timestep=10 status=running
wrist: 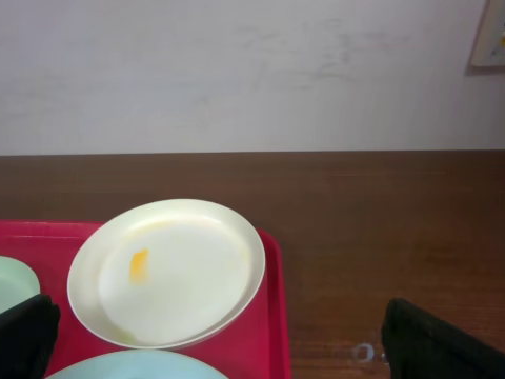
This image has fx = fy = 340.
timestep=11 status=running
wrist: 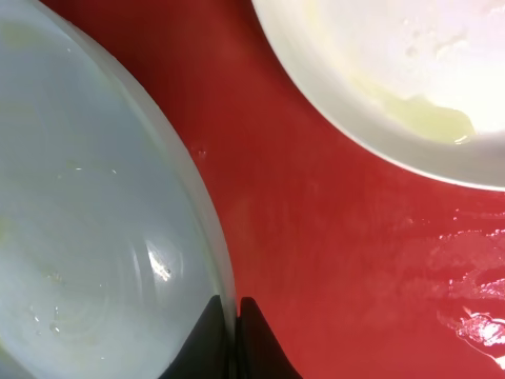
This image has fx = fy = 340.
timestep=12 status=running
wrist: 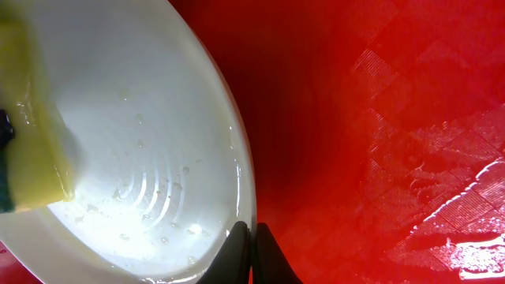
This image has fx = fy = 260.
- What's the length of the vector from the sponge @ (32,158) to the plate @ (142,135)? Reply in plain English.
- Measured in 3D, the distance from the sponge @ (32,158) to the plate @ (142,135) is 0.070 metres.
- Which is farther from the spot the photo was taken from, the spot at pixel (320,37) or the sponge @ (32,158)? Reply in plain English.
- Checking the spot at pixel (320,37) against the sponge @ (32,158), the farther from the camera turns out to be the sponge @ (32,158).
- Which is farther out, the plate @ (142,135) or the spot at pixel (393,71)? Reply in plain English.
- Of the plate @ (142,135) and the spot at pixel (393,71), the more remote from the camera is the plate @ (142,135).
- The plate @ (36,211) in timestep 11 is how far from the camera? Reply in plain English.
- The plate @ (36,211) in timestep 11 sits 0.120 metres from the camera.
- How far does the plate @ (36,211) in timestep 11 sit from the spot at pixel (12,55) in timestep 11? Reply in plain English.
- From the spot at pixel (12,55) in timestep 11 to the plate @ (36,211) in timestep 11 it is 0.054 metres.
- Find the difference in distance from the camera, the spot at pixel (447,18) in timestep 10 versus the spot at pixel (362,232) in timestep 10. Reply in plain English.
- Taking the spot at pixel (362,232) in timestep 10 as the reference, the spot at pixel (447,18) in timestep 10 is farther away by 0.115 metres.
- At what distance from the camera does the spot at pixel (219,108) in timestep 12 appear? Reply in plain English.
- The camera's distance to the spot at pixel (219,108) in timestep 12 comes out to 0.099 metres.
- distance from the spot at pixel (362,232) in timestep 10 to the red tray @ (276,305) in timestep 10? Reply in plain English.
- The distance of the spot at pixel (362,232) in timestep 10 from the red tray @ (276,305) in timestep 10 is about 0.170 metres.
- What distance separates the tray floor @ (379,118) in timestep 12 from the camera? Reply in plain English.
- From where the picture was taken, the tray floor @ (379,118) in timestep 12 is about 0.083 metres away.
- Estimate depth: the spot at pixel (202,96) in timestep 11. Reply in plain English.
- The spot at pixel (202,96) in timestep 11 lies at roughly 0.150 metres from the camera.
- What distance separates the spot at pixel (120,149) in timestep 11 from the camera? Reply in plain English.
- In camera coordinates, the spot at pixel (120,149) in timestep 11 has a depth of 0.110 metres.
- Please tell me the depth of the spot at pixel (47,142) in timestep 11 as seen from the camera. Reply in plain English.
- The spot at pixel (47,142) in timestep 11 sits 0.114 metres from the camera.
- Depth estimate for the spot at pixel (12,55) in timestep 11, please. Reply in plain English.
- The spot at pixel (12,55) in timestep 11 appears at a camera distance of 0.109 metres.
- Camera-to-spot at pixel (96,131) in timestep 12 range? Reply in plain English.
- Looking through the camera, the spot at pixel (96,131) in timestep 12 is about 0.124 metres away.
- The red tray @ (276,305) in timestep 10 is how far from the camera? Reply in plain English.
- The red tray @ (276,305) in timestep 10 appears at a camera distance of 0.295 metres.
